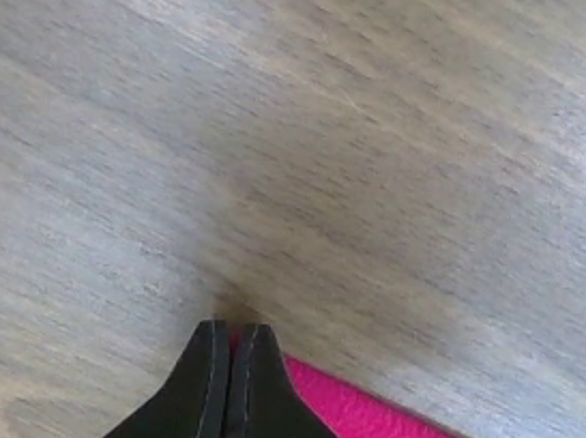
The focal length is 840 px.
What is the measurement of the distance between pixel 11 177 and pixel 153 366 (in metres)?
0.04

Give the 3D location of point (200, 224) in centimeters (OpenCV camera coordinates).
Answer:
(-1.6, 0.1, 14.7)

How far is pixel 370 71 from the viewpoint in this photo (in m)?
0.14

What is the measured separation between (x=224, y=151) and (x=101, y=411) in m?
0.06

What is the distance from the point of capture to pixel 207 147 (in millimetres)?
143

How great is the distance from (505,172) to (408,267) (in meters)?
0.02

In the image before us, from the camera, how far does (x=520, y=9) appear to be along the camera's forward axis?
135 mm

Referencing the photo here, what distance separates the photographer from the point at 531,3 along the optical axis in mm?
134

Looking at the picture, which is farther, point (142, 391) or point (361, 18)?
point (142, 391)

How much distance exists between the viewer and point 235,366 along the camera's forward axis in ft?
0.40

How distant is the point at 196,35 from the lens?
0.14 m

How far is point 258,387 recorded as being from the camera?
110 millimetres

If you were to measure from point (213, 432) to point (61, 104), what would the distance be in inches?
2.83

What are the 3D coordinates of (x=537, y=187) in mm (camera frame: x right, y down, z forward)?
(41, -5, 142)

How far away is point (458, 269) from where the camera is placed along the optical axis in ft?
0.48

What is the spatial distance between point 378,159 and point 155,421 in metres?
0.06

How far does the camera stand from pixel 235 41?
0.14 meters

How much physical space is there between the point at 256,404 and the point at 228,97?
58 mm

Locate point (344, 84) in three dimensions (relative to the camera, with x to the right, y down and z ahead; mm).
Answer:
(8, -22, 139)
